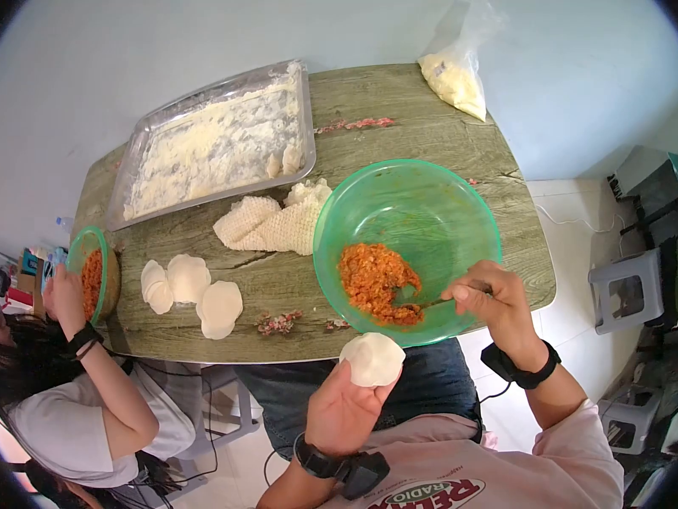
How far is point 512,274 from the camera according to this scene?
0.212 m

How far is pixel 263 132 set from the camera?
1.505 ft

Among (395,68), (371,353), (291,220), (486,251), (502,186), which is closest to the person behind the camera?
(371,353)

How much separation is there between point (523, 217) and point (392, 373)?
1.127 feet

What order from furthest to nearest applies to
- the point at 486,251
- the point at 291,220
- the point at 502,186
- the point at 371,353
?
1. the point at 502,186
2. the point at 291,220
3. the point at 486,251
4. the point at 371,353

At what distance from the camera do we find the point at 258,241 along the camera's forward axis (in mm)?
378

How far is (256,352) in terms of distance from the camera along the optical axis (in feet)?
1.159

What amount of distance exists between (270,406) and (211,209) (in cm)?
40.2

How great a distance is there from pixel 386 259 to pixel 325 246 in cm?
8.2

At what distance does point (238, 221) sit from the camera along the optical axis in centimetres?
37.4

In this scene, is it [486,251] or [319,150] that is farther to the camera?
[319,150]

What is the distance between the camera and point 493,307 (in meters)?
0.214

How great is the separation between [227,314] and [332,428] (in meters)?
0.230

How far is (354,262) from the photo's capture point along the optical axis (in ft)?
1.127

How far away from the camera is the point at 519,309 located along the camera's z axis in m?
0.202

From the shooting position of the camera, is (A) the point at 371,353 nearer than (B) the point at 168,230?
Yes

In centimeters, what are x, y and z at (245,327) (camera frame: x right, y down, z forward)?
(-14.2, 11.1, 36.7)

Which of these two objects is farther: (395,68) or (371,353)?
(395,68)

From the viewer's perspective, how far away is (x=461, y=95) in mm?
414

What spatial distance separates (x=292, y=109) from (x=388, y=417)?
0.597 metres

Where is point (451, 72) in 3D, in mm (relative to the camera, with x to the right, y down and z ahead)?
(229, -367, 395)

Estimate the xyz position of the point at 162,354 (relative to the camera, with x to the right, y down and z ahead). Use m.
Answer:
(-0.311, 0.179, 0.358)

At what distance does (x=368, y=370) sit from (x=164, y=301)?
0.363m
